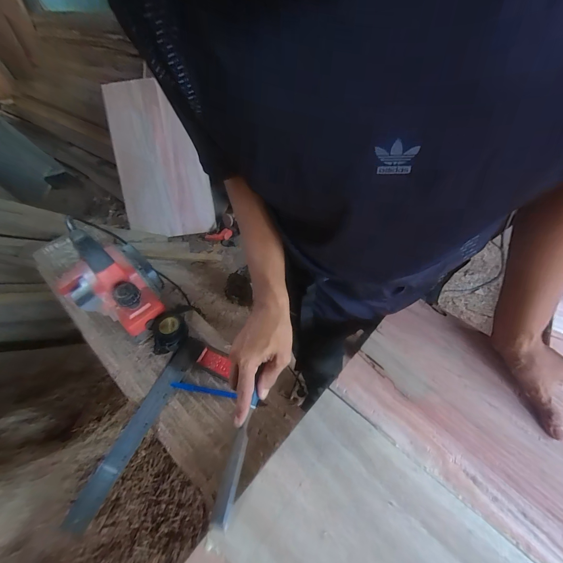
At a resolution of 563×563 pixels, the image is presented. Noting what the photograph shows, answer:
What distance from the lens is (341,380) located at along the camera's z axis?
1.420 ft

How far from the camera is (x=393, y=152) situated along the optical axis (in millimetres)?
207

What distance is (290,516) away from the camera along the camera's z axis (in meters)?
0.342

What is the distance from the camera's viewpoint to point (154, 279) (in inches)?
22.87

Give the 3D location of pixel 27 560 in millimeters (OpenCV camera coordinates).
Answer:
(-385, 423, 435)

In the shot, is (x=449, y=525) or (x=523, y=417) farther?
(x=523, y=417)

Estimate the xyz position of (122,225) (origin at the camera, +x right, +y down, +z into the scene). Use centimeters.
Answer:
(-113.2, -39.7, 204.1)

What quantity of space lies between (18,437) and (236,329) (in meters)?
0.937

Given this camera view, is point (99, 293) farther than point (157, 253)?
No

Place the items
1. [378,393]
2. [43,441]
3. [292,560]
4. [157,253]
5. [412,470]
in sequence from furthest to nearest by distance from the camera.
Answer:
[157,253] → [43,441] → [378,393] → [412,470] → [292,560]

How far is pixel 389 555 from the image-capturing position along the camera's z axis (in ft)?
1.052

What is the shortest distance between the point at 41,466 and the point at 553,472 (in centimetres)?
83.4

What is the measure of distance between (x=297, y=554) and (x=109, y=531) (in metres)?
0.347

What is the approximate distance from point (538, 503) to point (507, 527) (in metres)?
0.050

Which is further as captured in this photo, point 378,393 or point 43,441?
point 43,441

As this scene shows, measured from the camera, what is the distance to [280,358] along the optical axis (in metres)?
0.392

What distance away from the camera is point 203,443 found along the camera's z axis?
443 mm

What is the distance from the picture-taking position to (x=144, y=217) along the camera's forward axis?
1.837 metres

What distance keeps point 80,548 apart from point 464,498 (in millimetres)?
568

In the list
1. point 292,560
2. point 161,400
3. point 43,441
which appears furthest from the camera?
point 43,441

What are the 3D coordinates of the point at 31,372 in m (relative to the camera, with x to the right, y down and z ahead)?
(-0.902, 0.326, 1.031)

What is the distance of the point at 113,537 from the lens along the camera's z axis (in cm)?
46.1

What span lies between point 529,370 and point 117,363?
0.659 meters
